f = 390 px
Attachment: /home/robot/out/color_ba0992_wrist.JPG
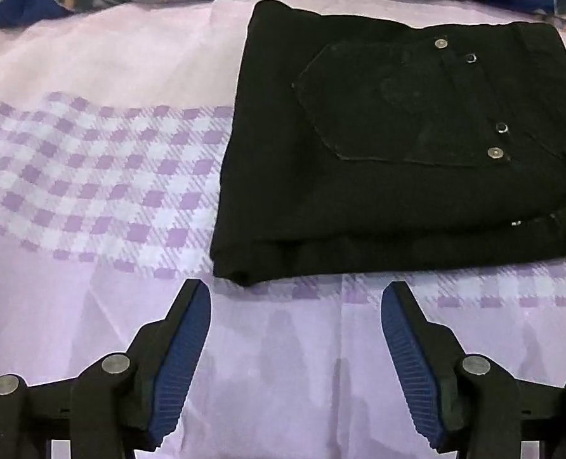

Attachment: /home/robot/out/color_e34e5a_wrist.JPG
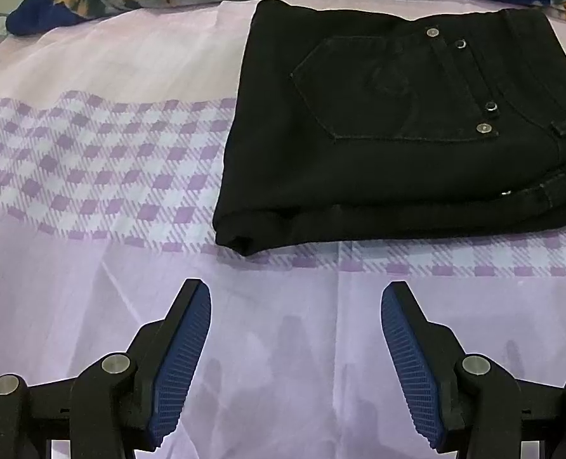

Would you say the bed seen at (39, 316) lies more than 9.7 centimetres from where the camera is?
Yes.
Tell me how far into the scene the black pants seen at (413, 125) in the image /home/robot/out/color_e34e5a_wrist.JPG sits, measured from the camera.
22.9 centimetres.
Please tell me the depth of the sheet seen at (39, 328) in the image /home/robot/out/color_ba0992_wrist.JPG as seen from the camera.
18.7 centimetres.
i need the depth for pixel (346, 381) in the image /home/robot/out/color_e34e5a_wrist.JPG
17.7 centimetres.
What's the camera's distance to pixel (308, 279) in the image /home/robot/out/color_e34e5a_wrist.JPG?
21.0 centimetres.
